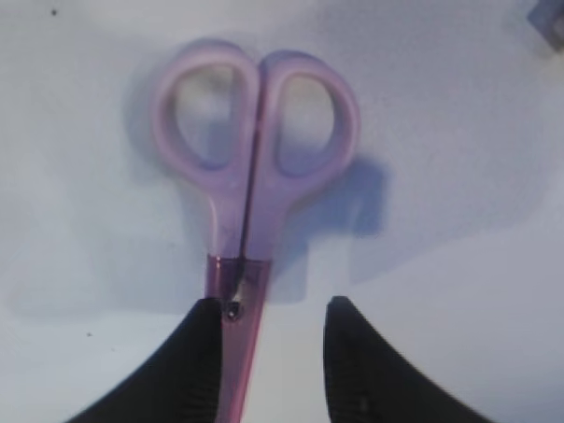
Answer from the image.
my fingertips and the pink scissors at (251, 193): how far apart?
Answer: 3.6 centimetres
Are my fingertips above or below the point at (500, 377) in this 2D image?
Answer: above
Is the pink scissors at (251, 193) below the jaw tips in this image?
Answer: no
